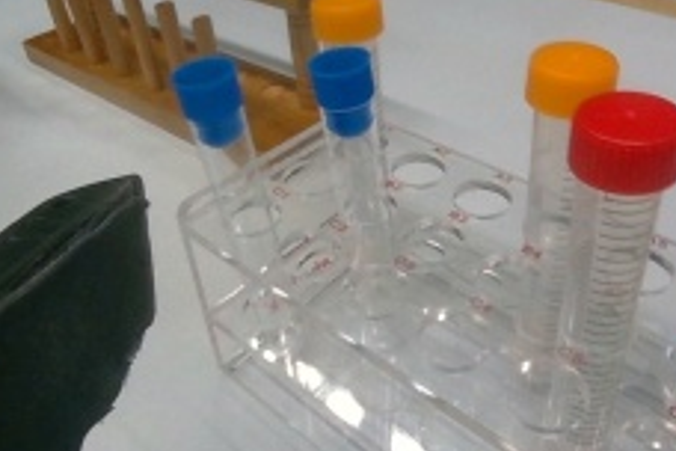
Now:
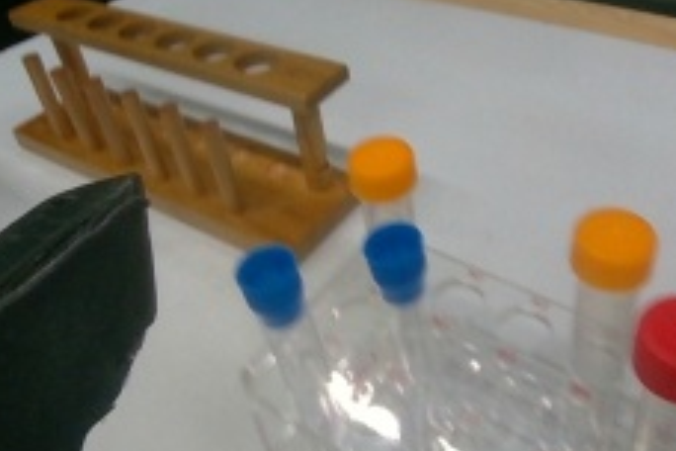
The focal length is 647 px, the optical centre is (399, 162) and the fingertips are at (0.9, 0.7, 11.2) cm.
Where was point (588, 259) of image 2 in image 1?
[544, 81]
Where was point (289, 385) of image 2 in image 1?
[227, 225]
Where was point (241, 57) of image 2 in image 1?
out of view
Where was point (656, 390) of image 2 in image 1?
[590, 179]
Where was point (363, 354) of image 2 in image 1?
[312, 230]
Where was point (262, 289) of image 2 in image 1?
[198, 86]
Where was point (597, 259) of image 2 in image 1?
[553, 79]
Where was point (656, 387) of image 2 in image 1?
[589, 175]
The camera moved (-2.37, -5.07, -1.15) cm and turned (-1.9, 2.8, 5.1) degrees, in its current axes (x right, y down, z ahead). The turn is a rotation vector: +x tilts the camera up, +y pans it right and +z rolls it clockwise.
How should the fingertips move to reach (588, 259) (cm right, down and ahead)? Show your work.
Match in image 1: (544, 81)
Lens distortion: small
With the camera's turn undone = (544, 81) rotated by (1.9, -2.8, -5.1) degrees = (503, 49)
Shift in y = 49 - 259 = -210 px
Pixels from centre = 49 - 162 = -113 px
Depth = (focal length · move down - pixels from centre · move ahead) / shift = (647 · (-5.07) - (-113) · (-1.15)) / (-210) = (-3280.29 - 129.95) / (-210) = -3410.24 / (-210) = 16.2 cm
Right of the camera = (x - centre x) · depth / focal length = (588 - 399) · 16.2 / 647 = 4.7 cm
Down from the camera = (y - centre y) · depth / focal length = (259 - 162) · 16.2 / 647 = 2.4 cm
Offset = (right, down, depth) - fingertips = (4.7, 2.4, 16.2) - (0.9, 0.7, 11.2) = (3.8, 1.7, 5.0) cm
Between the fingers? no
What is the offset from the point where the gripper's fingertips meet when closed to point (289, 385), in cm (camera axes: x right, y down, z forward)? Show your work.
Match in image 1: (227, 225)
Lens distortion: small
With the camera's turn undone = (227, 225) rotated by (1.9, -2.8, -5.1) degrees = (199, 221)
Shift in y = 221 - 385 = -164 px
Pixels from centre = 221 - 162 = 59 px
Depth = (focal length · move down - pixels from centre · move ahead) / shift = (647 · (-5.07) - 59 · (-1.15)) / (-164) = (-3280.29 - (-67.85)) / (-164) = -3212.44 / (-164) = 19.6 cm
Right of the camera = (x - centre x) · depth / focal length = (289 - 399) · 19.6 / 647 = -3.3 cm
Down from the camera = (y - centre y) · depth / focal length = (385 - 162) · 19.6 / 647 = 6.8 cm
Offset = (right, down, depth) - fingertips = (-3.3, 6.8, 19.6) - (0.9, 0.7, 11.2) = (-4.2, 6.1, 8.4) cm
Between the fingers? no
